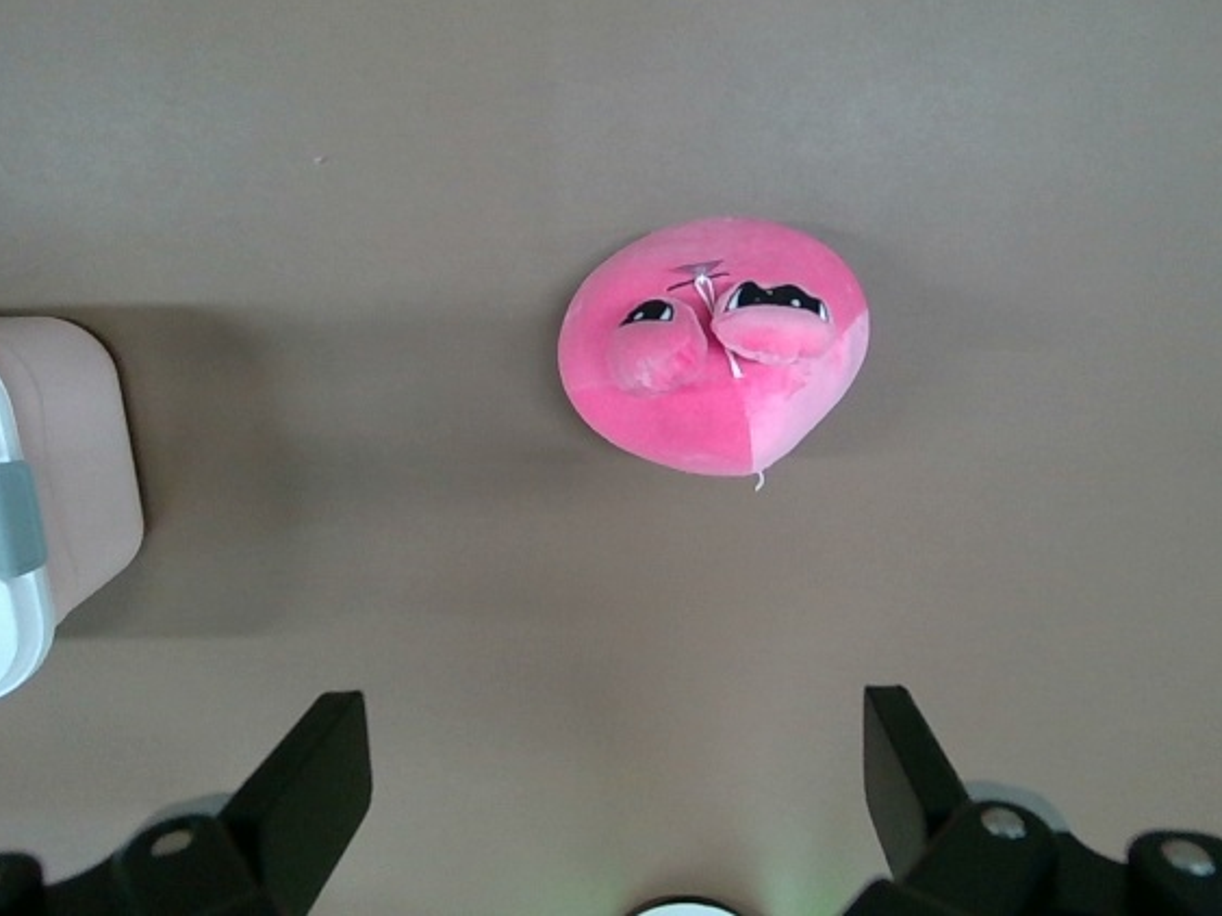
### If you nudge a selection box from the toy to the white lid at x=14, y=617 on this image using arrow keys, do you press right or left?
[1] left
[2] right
1

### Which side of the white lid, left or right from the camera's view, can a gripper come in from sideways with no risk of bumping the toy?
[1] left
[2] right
1

